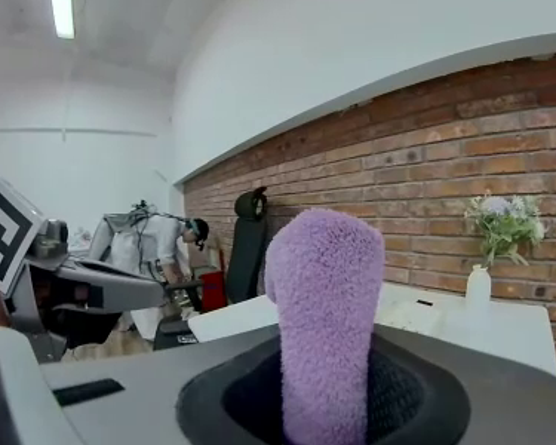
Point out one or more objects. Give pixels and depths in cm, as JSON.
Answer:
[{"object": "cloth", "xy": [325, 330], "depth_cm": 6.4}]

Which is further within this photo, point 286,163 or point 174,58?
point 174,58

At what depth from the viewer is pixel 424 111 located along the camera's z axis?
565mm

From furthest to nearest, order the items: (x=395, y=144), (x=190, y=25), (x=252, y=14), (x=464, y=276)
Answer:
(x=190, y=25) > (x=252, y=14) > (x=395, y=144) > (x=464, y=276)

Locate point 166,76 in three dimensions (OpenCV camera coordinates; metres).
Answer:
(-1.724, -2.079, 2.886)

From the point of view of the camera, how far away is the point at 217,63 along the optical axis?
61.63 inches

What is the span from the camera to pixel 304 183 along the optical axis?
41.90 inches

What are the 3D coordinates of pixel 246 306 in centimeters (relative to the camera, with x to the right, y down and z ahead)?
(-10.3, 26.3, 70.0)

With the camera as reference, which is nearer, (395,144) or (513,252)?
(513,252)

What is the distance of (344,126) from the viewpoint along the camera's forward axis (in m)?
0.84

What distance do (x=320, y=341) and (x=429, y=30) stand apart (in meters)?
0.75

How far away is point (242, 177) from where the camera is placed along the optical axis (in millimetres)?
1592

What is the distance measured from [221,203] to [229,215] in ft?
0.58

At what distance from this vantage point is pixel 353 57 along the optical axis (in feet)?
1.99

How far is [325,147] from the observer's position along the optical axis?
0.94 meters

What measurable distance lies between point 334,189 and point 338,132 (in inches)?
9.46

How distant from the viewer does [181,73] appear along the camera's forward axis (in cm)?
264.2

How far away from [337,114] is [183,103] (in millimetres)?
2309
